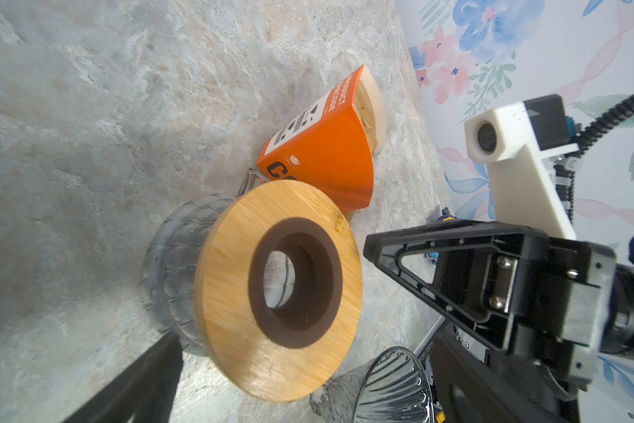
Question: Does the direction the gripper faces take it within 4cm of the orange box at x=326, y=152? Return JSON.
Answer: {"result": true}

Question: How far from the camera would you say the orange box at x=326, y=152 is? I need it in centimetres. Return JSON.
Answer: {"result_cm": 21.0}

